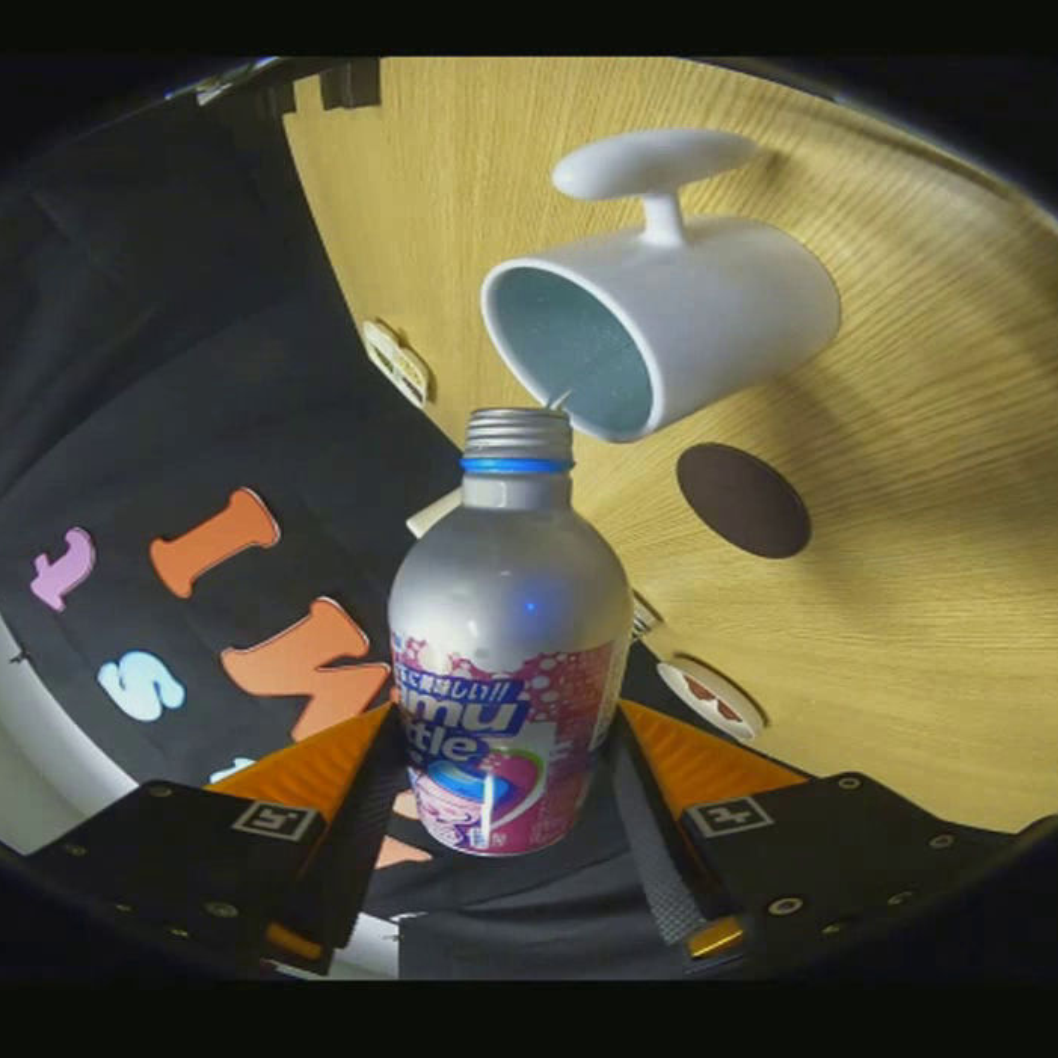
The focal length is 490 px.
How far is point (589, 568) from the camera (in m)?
0.108
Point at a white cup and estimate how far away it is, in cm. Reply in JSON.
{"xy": [648, 317], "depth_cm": 9.2}
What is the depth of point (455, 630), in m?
0.101
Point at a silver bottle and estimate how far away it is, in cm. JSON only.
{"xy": [513, 589], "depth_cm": 10.0}
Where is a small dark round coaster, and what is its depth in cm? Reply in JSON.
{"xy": [741, 498], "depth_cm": 25.0}
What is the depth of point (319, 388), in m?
0.749
